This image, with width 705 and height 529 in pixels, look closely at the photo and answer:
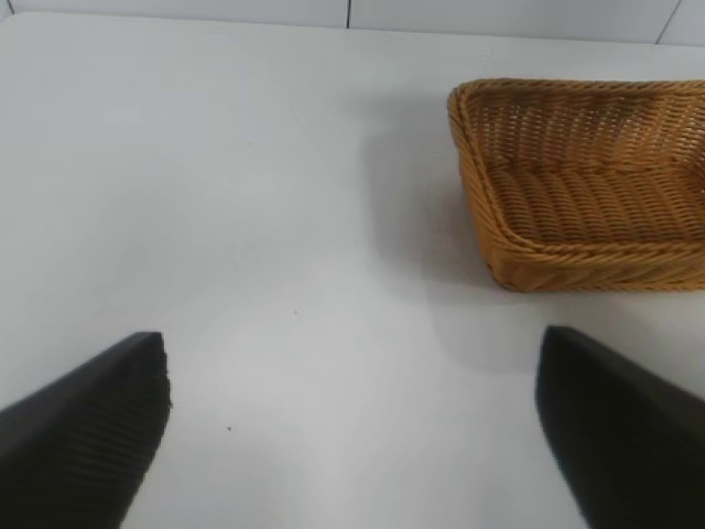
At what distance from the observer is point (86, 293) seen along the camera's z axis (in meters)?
0.415

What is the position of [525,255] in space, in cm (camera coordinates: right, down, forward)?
(10.4, 0.3, 35.7)

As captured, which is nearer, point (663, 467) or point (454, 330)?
point (663, 467)

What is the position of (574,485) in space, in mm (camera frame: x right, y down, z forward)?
(39, 42, 103)

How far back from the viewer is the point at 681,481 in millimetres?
70

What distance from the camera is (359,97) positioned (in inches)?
23.64

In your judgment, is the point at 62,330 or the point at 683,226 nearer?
the point at 62,330

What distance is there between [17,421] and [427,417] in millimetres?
310

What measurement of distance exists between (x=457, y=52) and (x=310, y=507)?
0.534 meters

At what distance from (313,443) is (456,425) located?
91mm

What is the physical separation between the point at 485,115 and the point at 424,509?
1.053 feet

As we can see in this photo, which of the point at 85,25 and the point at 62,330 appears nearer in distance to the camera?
the point at 62,330

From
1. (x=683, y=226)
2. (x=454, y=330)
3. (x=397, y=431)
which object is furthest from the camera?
(x=683, y=226)

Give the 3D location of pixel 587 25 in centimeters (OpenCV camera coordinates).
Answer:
(28.0, -27.5, 70.4)

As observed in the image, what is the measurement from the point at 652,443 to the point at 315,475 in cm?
28.8

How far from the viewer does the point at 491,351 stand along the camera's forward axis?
0.403m

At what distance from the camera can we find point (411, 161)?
0.541 m

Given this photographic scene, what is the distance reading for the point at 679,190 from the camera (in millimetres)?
514

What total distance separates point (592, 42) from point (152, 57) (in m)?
0.523

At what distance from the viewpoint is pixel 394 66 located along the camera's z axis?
0.643 meters

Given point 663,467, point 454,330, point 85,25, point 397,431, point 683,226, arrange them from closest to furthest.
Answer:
point 663,467, point 397,431, point 454,330, point 683,226, point 85,25

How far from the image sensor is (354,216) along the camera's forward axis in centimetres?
48.8

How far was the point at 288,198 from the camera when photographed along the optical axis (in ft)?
1.626
